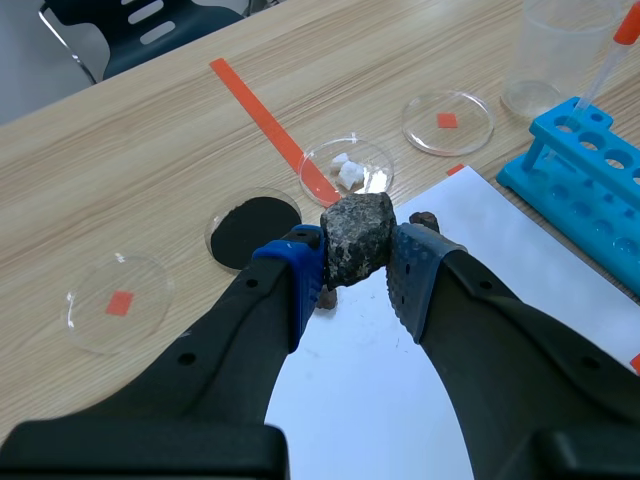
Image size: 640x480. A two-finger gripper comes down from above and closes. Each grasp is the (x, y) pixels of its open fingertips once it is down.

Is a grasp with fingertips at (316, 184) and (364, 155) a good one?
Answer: Yes

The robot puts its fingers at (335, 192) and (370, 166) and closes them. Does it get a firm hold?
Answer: Yes

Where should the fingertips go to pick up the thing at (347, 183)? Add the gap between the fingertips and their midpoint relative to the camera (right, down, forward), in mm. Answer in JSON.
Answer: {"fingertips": [[331, 147], [366, 203]], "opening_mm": 78, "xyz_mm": [23, -68, 367]}

